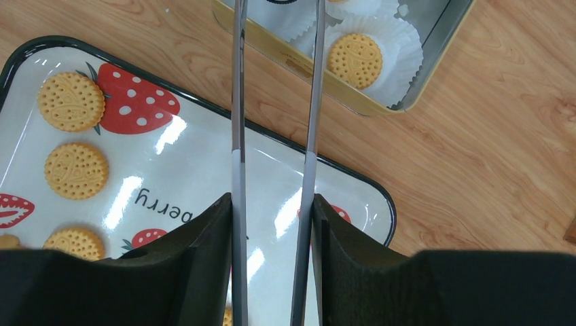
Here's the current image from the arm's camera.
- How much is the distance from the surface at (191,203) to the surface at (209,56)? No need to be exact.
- 133 millimetres
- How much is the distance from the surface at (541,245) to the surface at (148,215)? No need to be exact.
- 413 millimetres
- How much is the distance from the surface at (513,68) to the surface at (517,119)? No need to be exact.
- 52 millimetres
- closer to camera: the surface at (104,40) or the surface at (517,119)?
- the surface at (104,40)
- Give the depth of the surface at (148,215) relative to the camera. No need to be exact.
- 262 millimetres
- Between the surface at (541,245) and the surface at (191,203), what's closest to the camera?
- the surface at (191,203)
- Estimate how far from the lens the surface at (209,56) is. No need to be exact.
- 256 millimetres
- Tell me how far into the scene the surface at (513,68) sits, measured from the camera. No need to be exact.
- 291 millimetres
